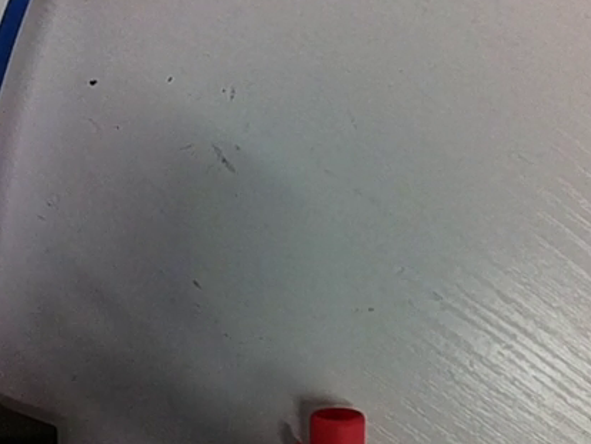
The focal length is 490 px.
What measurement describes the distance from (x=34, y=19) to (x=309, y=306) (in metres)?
0.120

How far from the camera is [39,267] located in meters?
0.114

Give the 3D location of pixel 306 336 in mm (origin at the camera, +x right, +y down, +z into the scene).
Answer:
(2, 24, 101)

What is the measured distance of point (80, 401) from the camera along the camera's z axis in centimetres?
10.7

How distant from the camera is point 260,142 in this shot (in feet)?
0.359

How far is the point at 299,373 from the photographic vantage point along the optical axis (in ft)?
0.329

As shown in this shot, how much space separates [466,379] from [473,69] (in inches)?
2.76

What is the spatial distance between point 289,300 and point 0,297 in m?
0.081

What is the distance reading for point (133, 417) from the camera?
104 millimetres

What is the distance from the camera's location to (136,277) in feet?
0.359

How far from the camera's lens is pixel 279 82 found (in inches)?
4.38

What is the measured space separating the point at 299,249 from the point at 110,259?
46 mm

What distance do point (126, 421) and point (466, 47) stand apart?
0.120 meters

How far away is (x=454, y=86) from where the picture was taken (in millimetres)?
104

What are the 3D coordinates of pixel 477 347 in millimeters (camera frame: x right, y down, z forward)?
(38, 26, 95)

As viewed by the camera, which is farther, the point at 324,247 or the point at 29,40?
the point at 29,40

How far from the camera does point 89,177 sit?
116 millimetres

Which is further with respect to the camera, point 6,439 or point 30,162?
point 30,162

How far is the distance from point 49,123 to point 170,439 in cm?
8.8

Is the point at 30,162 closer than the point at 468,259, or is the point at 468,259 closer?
the point at 468,259

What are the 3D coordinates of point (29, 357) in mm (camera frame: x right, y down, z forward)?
(-70, 34, 111)
